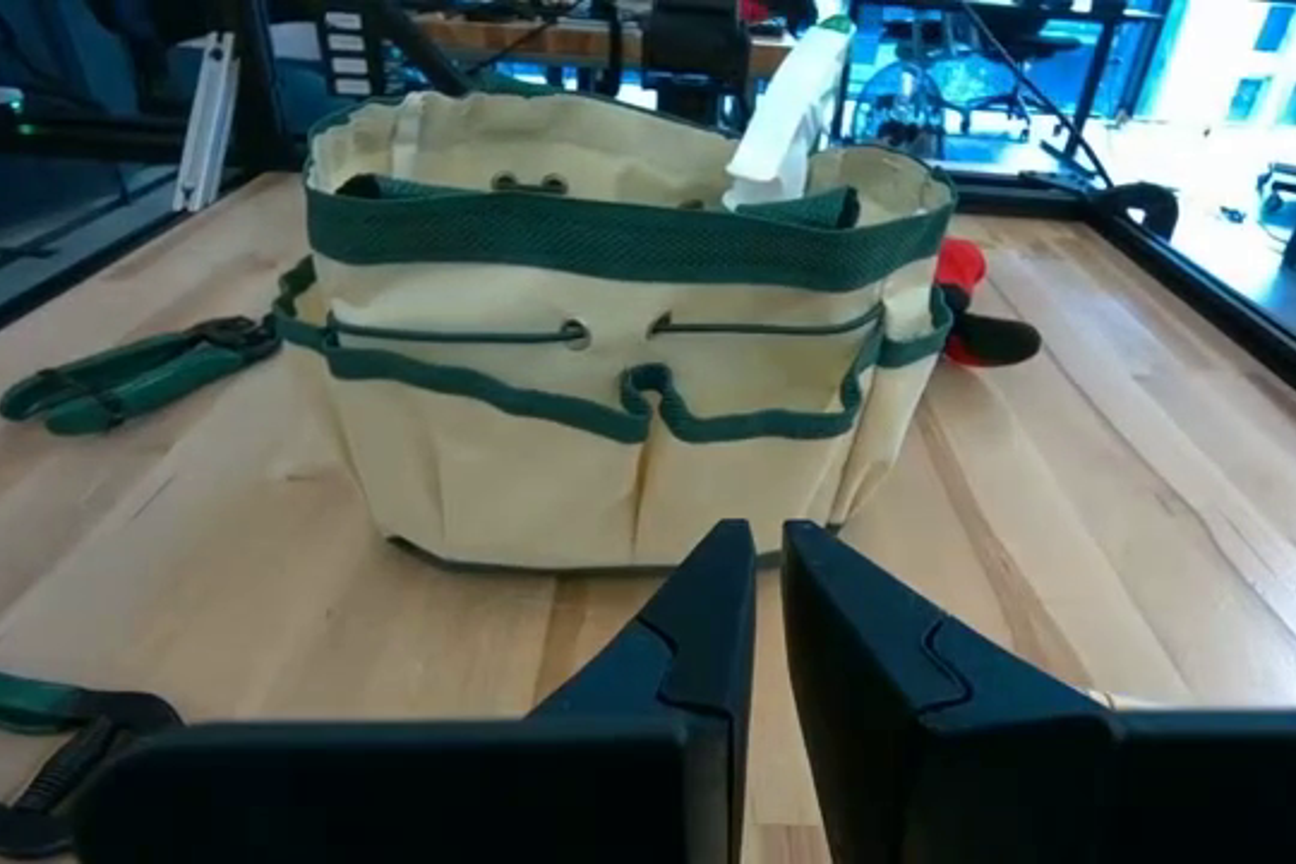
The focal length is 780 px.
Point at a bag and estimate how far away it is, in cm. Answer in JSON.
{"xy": [622, 361], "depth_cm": 21.4}
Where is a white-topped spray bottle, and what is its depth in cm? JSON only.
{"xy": [793, 111], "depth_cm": 22.6}
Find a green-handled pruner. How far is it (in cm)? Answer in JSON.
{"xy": [68, 716], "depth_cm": 21.5}
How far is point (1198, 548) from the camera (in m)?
0.324
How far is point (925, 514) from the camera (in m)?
0.330
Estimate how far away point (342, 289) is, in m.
0.204
